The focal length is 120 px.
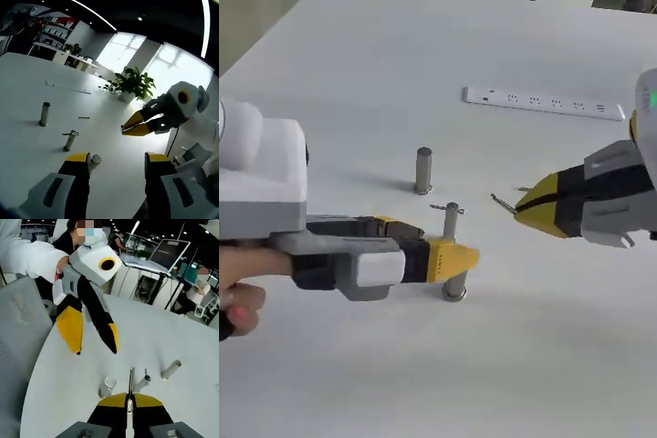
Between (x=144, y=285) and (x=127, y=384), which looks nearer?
(x=127, y=384)

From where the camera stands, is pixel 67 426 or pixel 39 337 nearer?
pixel 67 426

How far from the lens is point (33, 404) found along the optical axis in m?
0.162

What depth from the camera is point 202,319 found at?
2617mm

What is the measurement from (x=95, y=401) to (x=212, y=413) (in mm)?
344

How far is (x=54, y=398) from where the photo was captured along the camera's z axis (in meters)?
0.185

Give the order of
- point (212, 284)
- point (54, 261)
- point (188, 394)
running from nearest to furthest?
point (54, 261) < point (188, 394) < point (212, 284)

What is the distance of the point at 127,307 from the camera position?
501 mm

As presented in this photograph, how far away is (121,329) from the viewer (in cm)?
38.4

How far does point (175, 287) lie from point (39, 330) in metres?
2.056

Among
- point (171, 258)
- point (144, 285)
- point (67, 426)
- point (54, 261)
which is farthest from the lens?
point (144, 285)

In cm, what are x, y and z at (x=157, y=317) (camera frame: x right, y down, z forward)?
(20.7, -5.0, 49.9)

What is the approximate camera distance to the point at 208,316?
253.7 cm

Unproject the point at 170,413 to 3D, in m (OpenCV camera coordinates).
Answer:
(0.132, 0.189, 0.194)

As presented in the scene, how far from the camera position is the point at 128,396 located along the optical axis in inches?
3.91

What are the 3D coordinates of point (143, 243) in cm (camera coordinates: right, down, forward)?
(118.6, -338.4, 373.3)

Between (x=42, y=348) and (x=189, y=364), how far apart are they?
1.438 ft

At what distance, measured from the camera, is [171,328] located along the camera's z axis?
0.465 m

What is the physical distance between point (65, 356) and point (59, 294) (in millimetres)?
175

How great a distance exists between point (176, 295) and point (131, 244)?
3340 millimetres

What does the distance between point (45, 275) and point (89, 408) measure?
275 millimetres

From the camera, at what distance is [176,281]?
168.3cm

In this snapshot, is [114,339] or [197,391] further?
[197,391]
